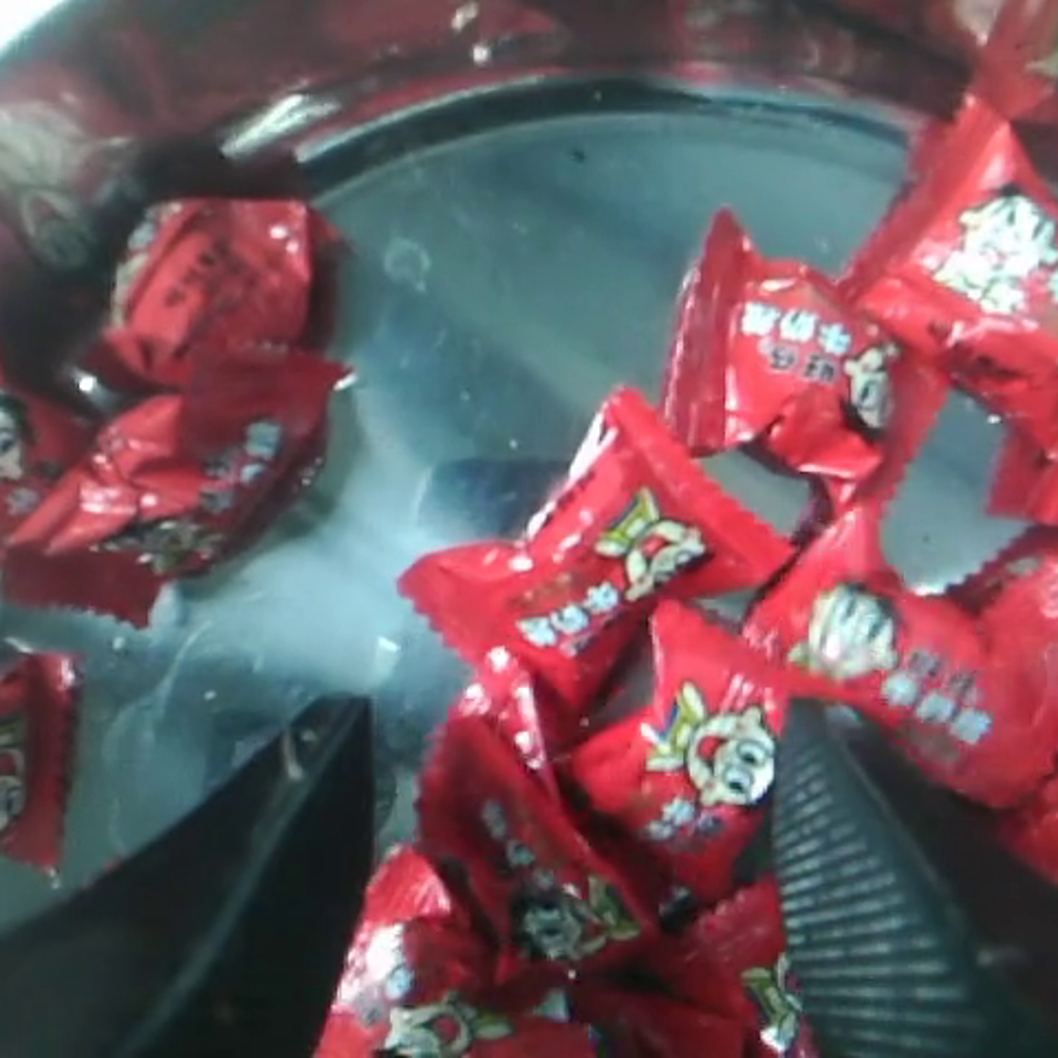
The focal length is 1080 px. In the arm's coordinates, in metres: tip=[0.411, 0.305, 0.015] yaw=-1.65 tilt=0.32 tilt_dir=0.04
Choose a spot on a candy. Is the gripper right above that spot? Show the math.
Candy: at (640, 530)
Spot straight below the gripper: (582, 756)
Offset right in the picture ≈ 0.006 m
Offset up in the picture ≈ 0.027 m
Picture right, in the arm's axes = (cos(yaw), sin(yaw)) = (cos(-1.65), sin(-1.65)) = (-0.079, -0.997)
Picture up, in the arm's axes = (-sin(yaw), cos(yaw)) = (0.997, -0.079)
Move = offset right × picture right + offset up × picture up = 0.006 × (-0.079, -0.997) + 0.027 × (0.997, -0.079) = (0.026, -0.008) m
New position = tip + move = (0.411, 0.305) + (0.026, -0.008) = (0.437, 0.297) m
Length of the move = √(0.026² + (-0.008)²) = 0.027 m
Lined up (within 0.02 m)? 0.027 ≥ 0.02, so no
